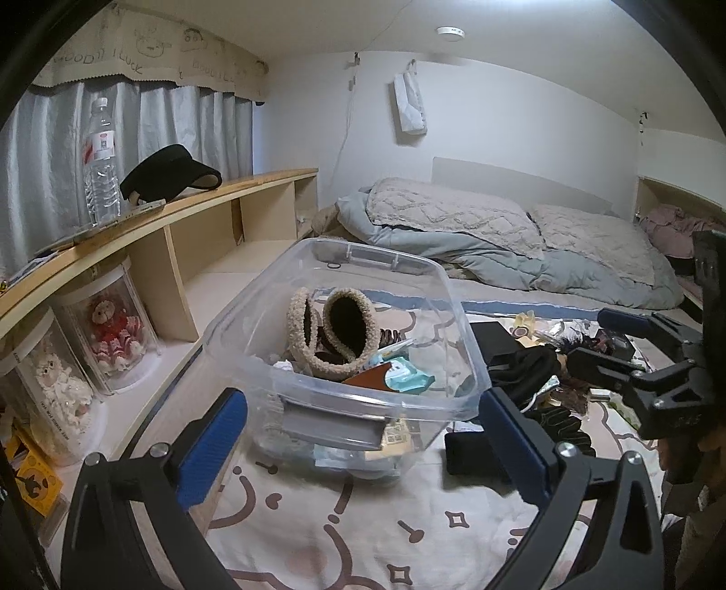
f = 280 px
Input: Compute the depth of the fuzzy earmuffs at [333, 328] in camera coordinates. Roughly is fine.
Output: 49 cm
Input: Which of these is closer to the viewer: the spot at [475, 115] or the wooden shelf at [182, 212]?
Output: the wooden shelf at [182, 212]
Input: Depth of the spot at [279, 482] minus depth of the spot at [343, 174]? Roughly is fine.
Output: -95 cm
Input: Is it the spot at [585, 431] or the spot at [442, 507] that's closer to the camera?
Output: the spot at [442, 507]
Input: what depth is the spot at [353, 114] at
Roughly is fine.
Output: 108 cm
